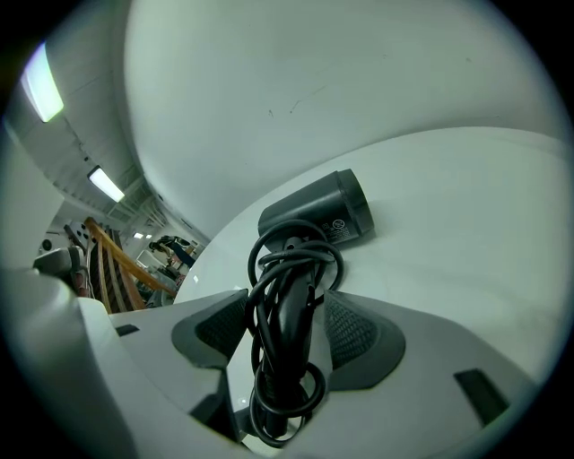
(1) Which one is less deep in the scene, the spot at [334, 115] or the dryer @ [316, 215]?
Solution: The dryer @ [316, 215]
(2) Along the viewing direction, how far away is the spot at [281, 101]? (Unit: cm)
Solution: About 29.8 centimetres
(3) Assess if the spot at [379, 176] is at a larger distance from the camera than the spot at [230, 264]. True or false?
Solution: False
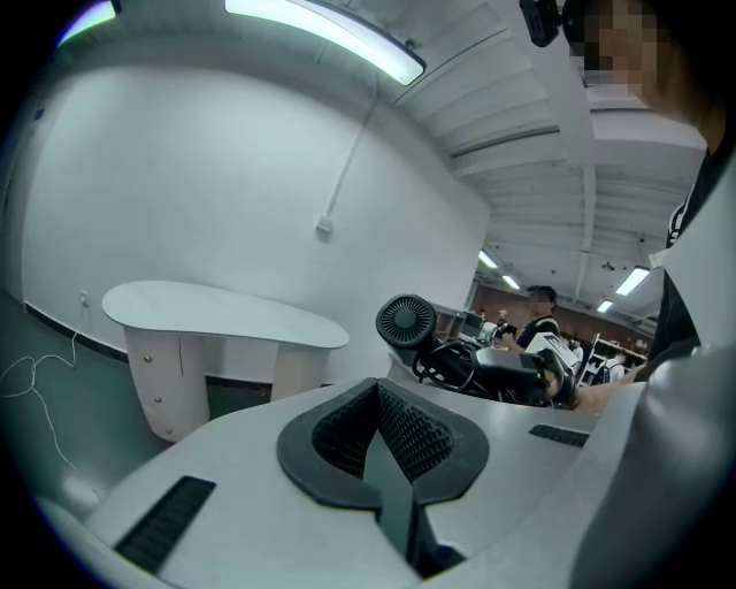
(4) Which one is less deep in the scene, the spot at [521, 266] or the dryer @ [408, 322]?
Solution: The dryer @ [408, 322]
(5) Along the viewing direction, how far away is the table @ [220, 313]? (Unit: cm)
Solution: About 62.5 centimetres
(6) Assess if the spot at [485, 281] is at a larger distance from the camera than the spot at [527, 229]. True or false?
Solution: True
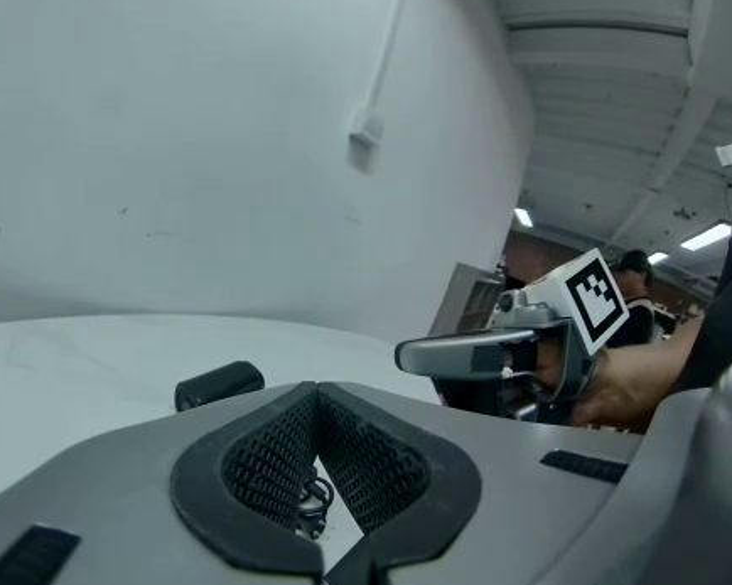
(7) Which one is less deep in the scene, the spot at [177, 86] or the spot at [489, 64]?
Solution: The spot at [177, 86]
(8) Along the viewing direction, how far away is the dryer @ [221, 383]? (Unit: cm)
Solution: About 30.5 centimetres
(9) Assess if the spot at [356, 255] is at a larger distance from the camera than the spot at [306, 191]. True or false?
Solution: True
